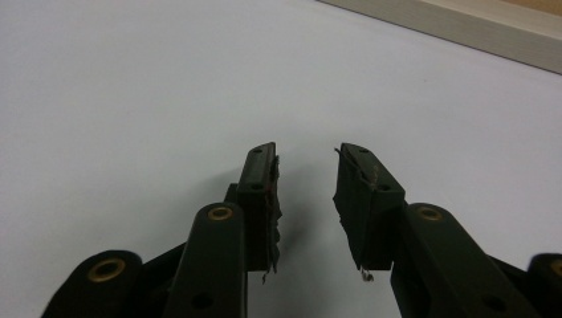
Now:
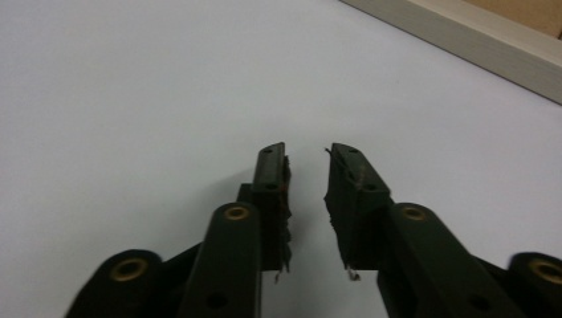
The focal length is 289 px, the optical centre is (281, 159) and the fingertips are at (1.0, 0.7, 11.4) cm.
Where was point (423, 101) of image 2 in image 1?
[443, 102]
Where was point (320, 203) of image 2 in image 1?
[328, 203]
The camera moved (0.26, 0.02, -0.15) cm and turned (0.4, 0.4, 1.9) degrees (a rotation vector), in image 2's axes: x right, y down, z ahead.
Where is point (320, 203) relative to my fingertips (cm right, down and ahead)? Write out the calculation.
Same point in image 1: (328, 203)
Lens distortion: small
Without the rotation = (328, 203) rotated by (-0.4, -0.4, -1.9) degrees = (327, 203)
Disparity in x = 327 − 320 = 7 px, too small to triangulate
Estimated depth ≈ 13.1 cm
Right of the camera = (x − centre x) × depth ÷ focal length = (320 − 281) × 13.1 ÷ 289 = 1.8 cm
Down from the camera = (y − centre y) × depth ÷ focal length = (203 − 159) × 13.1 ÷ 289 = 2.0 cm
Offset = (right, down, depth) − fingertips = (1.8, 2.0, 13.1) − (1.0, 0.7, 11.4) = (0.8, 1.3, 1.7) cm
Between the fingers? maybe
